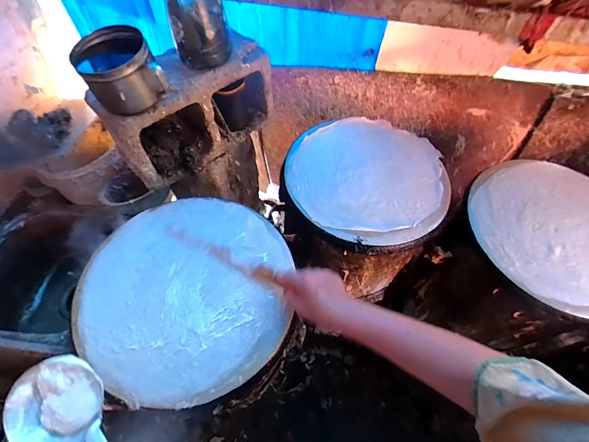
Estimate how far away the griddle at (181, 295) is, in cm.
56.7
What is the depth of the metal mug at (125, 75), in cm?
59.5
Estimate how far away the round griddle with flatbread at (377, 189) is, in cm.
74.4
